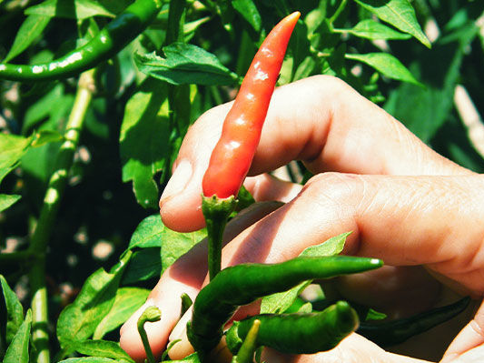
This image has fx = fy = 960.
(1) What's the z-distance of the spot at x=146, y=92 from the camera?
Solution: 0.300 meters
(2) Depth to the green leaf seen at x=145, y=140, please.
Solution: 0.298 meters
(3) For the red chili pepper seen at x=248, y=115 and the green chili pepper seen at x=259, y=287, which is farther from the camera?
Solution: the red chili pepper
